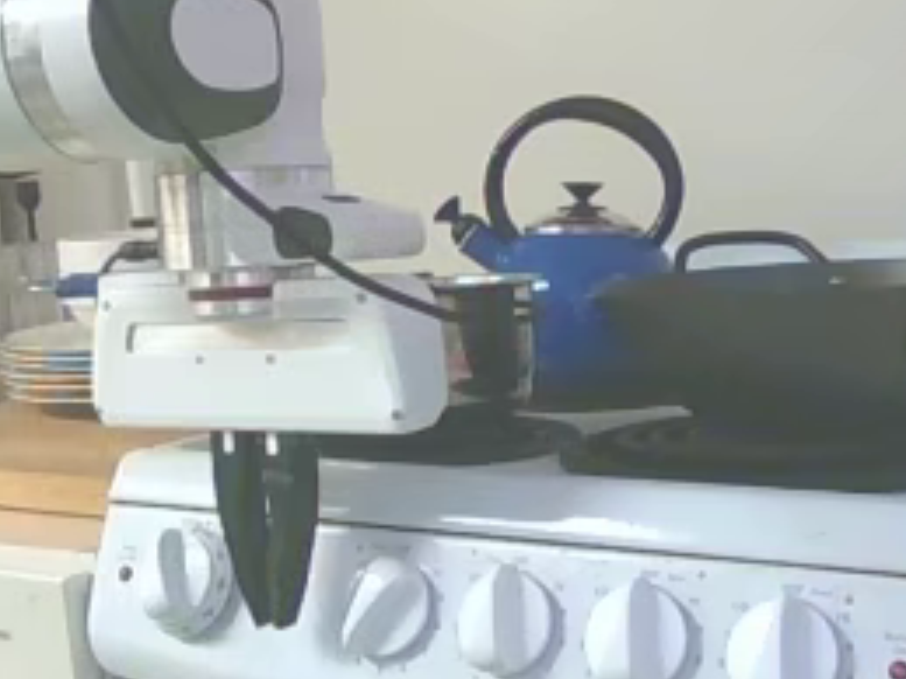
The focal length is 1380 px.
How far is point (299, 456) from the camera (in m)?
0.673
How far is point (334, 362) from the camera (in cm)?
64.0
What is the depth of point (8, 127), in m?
0.575
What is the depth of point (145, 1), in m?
0.545
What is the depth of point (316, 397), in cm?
64.6
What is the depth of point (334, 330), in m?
0.641
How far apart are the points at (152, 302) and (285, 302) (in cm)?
8.7
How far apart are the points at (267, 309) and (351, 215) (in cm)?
6.7
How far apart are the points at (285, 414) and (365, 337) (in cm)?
6.2
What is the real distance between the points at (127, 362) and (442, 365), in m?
0.172
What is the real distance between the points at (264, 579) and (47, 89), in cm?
25.9
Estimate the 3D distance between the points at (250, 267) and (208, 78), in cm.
10.0
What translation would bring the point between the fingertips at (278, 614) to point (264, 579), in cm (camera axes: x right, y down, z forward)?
-0.4, -2.0, -1.2
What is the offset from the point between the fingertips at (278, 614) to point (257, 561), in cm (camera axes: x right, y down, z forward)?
-0.8, -2.8, -1.0
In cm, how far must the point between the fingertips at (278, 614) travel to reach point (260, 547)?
3.6
